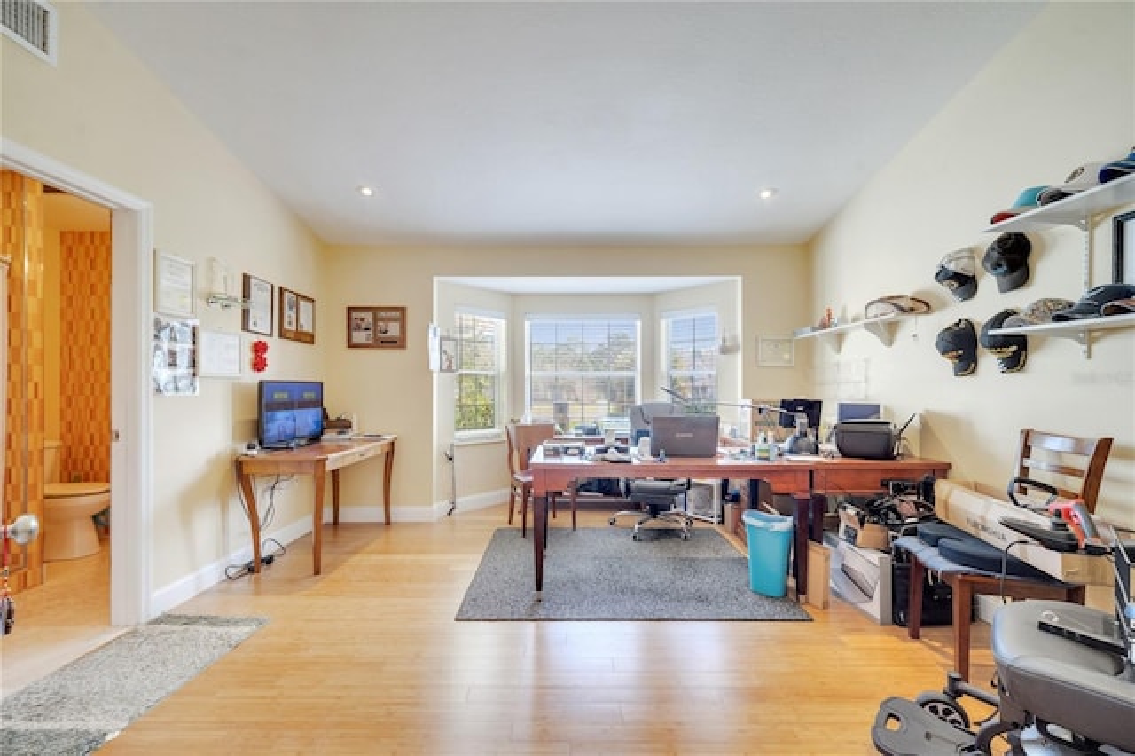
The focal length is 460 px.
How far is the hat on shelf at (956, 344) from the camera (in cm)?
254.7
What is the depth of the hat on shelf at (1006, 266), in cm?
224.4
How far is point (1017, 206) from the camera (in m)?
1.973
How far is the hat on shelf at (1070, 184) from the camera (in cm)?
179.0
